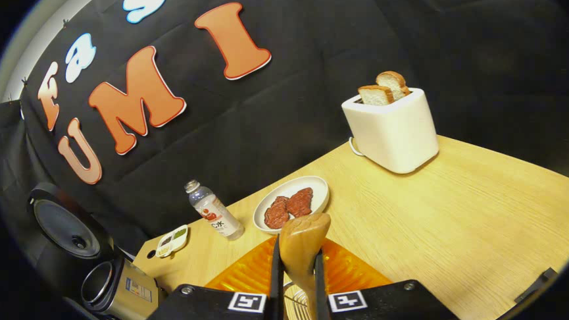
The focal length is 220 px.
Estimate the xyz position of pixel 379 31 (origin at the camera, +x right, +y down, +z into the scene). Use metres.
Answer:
(0.335, -0.511, 0.559)

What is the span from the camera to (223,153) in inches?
26.56

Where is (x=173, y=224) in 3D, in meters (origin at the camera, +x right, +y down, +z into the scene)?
(-0.469, 0.318, 0.770)

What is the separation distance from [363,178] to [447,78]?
489 mm

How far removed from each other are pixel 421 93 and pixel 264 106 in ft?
1.496

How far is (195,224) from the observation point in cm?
69.0

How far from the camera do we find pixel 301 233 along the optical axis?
11.4 centimetres

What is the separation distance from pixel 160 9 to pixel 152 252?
1.011 meters

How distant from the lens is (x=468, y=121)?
19.47 inches

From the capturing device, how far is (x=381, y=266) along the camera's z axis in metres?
0.231

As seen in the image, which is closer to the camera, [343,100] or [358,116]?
[358,116]

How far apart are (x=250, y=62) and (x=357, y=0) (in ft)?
1.572

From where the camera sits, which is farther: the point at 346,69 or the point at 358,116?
the point at 346,69

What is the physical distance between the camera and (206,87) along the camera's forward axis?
591 mm

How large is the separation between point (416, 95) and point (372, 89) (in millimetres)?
83

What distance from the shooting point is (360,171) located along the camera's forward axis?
19.00 inches

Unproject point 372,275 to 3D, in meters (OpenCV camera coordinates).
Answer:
(0.045, 0.071, 0.089)

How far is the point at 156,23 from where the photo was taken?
18.88 inches

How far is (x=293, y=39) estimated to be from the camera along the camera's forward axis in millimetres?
558

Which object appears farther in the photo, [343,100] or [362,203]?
[343,100]

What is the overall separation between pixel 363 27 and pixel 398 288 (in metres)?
0.787
